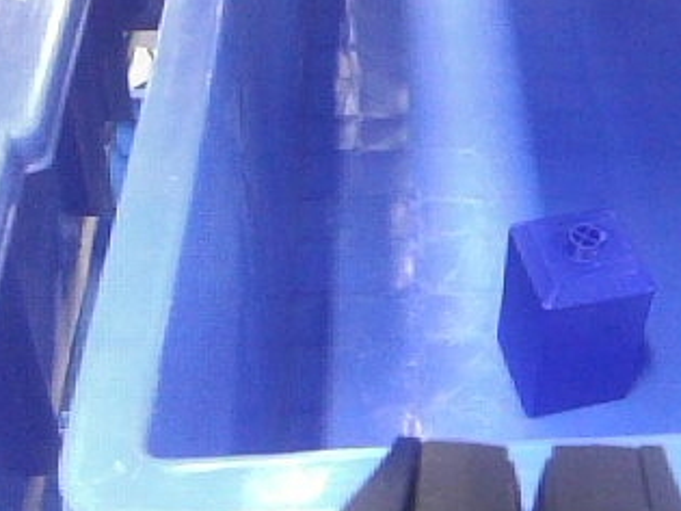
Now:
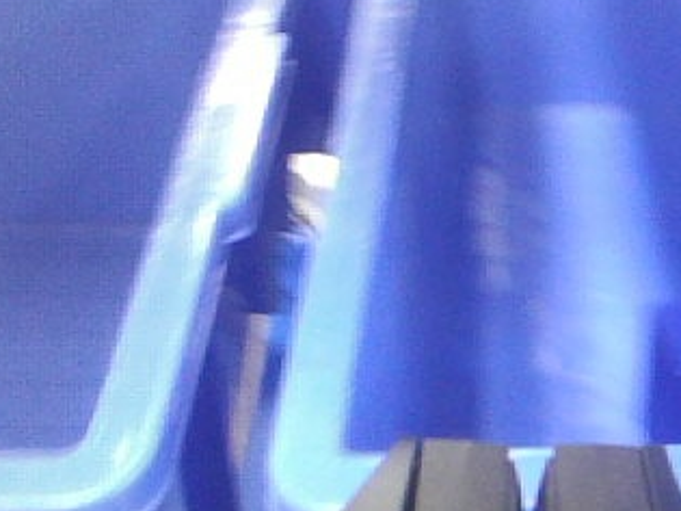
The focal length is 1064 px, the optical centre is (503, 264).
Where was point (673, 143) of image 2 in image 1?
[545, 27]
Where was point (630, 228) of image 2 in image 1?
[497, 123]
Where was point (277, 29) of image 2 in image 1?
out of view
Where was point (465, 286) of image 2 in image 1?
[319, 187]
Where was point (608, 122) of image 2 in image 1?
out of view
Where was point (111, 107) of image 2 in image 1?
out of view
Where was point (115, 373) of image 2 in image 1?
out of view
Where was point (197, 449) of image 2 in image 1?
out of view
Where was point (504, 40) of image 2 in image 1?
out of view
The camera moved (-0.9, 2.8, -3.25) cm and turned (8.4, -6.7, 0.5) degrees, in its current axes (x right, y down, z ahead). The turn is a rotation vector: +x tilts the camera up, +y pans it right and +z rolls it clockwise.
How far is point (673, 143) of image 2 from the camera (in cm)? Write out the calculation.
Match in image 1: (545, 27)
Lens distortion: small
Corrected for the turn = (545, 27) rotated by (-8.4, 6.7, -0.5) degrees = (667, 184)
Parallax in y = 184 − 143 = 41 px
Pixels from centre = 184 − 264 = -80 px
Depth = (focal length × move down − pixels from centre × move ahead) ÷ parallax = (1064 × 2.8 − (-80) × (-3.25)) ÷ 41 = (2979.2 − 260) ÷ 41 = 2719.2 ÷ 41 = 66.3 cm
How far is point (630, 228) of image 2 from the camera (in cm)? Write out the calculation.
Match in image 1: (497, 123)
Lens distortion: small
Corrected for the turn = (497, 123) rotated by (-8.4, 6.7, -0.5) degrees = (621, 279)
Parallax in y = 279 − 228 = 51 px
Pixels from centre = 279 − 264 = 15 px
Depth = (focal length × move down − pixels from centre × move ahead) ÷ parallax = (1064 × 2.8 − 15 × (-3.25)) ÷ 51 = (2979.2 − (-48.75)) ÷ 51 = 3027.95 ÷ 51 = 59.4 cm
